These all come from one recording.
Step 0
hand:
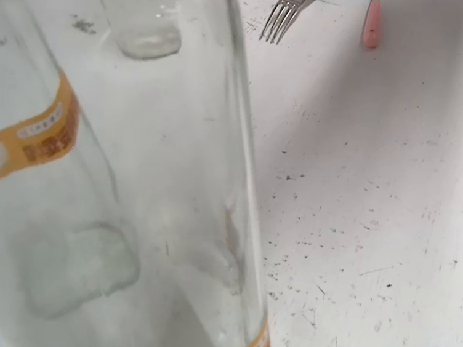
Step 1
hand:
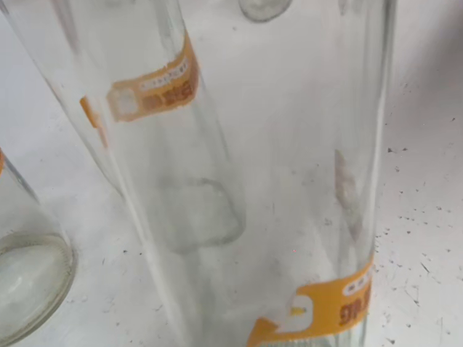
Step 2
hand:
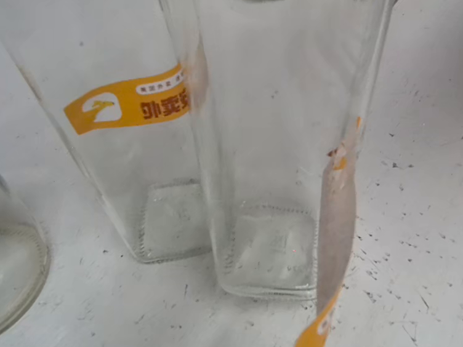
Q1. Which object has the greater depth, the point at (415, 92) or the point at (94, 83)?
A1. point at (415, 92)

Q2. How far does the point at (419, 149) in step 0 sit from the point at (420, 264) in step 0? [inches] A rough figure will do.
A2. 4

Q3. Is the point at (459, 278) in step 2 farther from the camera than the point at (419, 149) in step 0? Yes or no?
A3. No

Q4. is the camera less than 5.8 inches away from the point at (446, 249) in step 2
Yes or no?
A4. No

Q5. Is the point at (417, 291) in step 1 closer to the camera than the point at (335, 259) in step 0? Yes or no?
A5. Yes

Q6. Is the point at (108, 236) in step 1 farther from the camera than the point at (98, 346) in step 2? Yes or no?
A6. Yes

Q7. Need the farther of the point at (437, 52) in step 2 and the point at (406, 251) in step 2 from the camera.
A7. point at (437, 52) in step 2

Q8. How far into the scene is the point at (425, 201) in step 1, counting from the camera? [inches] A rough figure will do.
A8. 9

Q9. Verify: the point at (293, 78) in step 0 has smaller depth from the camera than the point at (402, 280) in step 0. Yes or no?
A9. No

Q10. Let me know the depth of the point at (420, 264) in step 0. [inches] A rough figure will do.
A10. 9

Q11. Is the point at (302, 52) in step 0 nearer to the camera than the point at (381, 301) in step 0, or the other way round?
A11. point at (381, 301) in step 0

